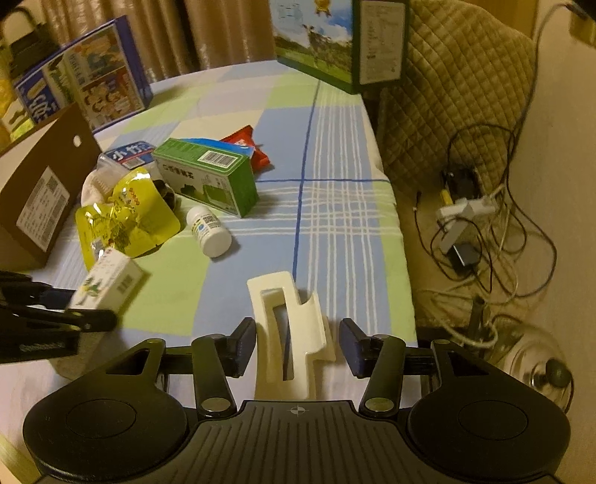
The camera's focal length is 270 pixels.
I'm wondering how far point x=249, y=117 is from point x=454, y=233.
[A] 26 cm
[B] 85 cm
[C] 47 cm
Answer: [C] 47 cm
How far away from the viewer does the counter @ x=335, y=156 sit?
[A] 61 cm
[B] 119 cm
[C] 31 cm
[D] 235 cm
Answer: [C] 31 cm
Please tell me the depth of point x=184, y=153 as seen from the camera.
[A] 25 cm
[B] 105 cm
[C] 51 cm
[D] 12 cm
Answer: [A] 25 cm
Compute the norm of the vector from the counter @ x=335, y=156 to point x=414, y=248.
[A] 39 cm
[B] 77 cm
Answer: [A] 39 cm
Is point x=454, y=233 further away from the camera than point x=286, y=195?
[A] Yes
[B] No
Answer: [A] Yes
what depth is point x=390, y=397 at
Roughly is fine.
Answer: 6 cm
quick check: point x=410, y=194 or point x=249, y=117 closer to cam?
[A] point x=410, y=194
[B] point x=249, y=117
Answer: [B] point x=249, y=117
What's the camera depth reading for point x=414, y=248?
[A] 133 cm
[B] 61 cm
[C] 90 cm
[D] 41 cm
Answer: [B] 61 cm
